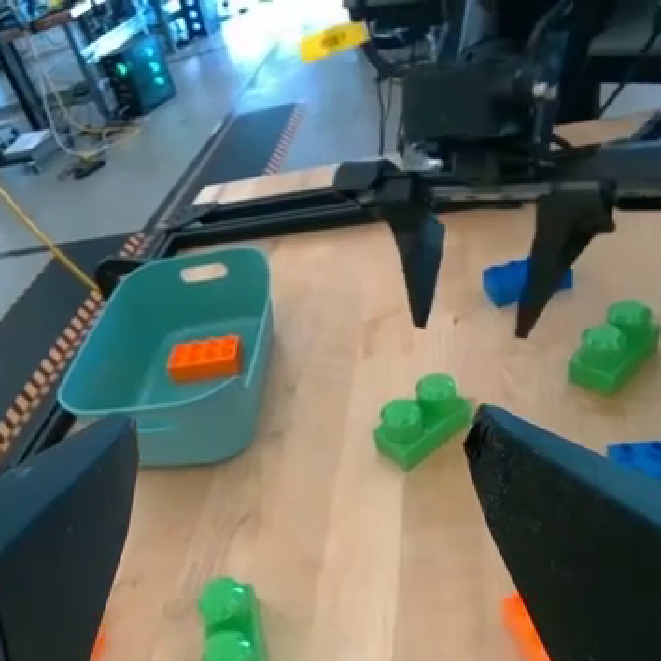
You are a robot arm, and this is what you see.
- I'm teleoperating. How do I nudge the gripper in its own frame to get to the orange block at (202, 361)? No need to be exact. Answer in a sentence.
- It's 5 cm to the left, 15 cm down and 41 cm forward in the gripper's frame.
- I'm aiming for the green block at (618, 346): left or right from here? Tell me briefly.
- Right.
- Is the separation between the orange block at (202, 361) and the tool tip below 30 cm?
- No.
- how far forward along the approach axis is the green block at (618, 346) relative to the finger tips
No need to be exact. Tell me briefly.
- 28 cm in the pointing direction.
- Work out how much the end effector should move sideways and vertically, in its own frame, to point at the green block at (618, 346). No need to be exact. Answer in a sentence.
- To center the green block at (618, 346) on the tool axis, the gripper moves 24 cm to the right and 8 cm down.
